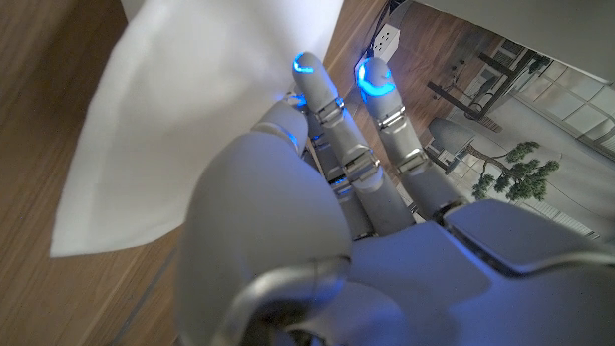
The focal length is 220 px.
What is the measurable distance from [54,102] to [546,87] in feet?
3.066

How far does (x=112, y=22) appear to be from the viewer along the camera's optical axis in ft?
0.664

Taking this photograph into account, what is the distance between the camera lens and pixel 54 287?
11.47 inches

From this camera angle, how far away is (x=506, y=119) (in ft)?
2.058

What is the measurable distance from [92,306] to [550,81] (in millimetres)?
1085

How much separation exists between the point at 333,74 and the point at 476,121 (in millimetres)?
456

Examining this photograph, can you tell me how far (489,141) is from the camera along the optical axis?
0.651 metres

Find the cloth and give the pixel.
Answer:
[194, 102]

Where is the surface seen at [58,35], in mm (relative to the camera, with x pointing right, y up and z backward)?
(-202, 102, -182)

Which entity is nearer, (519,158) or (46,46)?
(46,46)

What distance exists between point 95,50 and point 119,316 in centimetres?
46.2

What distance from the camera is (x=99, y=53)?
206 millimetres

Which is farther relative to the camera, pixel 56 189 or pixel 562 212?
pixel 562 212

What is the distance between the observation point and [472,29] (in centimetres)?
64.4

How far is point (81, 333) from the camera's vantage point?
0.370 meters

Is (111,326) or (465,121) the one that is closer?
(111,326)

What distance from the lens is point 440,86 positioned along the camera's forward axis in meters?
0.694

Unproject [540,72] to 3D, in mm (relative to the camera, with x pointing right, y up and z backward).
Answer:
(598, 236, -582)
